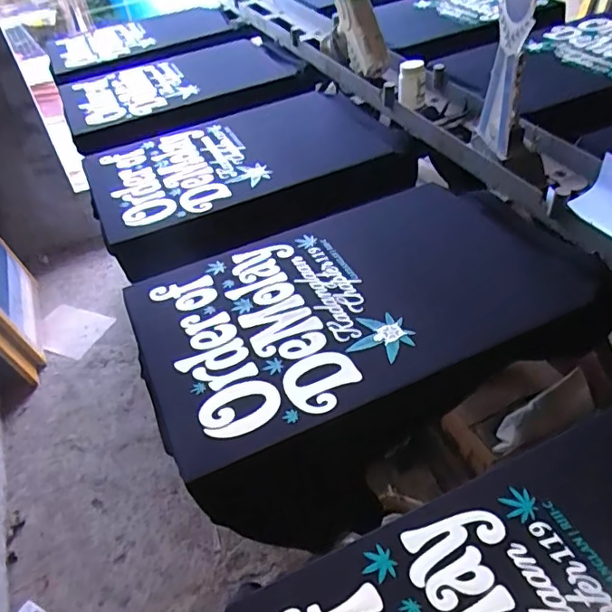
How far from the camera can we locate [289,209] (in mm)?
1153

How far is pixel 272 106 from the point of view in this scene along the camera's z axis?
1477mm

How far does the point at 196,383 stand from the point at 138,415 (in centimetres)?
123.8

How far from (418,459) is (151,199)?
1.066 metres

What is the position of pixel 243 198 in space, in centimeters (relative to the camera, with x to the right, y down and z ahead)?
(-13.1, -22.6, 115.1)

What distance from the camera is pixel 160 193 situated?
1130mm

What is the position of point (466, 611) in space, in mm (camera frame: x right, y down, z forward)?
(150, 284, 484)

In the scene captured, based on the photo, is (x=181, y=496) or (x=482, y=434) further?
(x=181, y=496)

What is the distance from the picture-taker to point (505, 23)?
969mm

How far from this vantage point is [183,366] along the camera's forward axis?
0.751 m

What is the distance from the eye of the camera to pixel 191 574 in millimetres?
1386

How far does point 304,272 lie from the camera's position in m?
0.886

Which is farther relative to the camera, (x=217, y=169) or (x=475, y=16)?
(x=475, y=16)

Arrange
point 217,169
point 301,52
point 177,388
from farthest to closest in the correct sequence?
point 301,52, point 217,169, point 177,388

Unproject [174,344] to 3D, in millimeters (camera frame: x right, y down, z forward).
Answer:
(-193, 57, 788)

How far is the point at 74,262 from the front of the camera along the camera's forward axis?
2.471 m

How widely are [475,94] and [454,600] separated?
3.862 ft

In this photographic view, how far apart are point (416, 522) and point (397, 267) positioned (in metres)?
0.563

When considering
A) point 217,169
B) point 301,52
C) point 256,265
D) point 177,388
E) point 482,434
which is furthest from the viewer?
point 301,52

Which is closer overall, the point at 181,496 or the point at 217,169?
the point at 217,169

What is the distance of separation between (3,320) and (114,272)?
62.1cm

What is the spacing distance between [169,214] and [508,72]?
2.265ft

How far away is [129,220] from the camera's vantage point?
3.518 feet
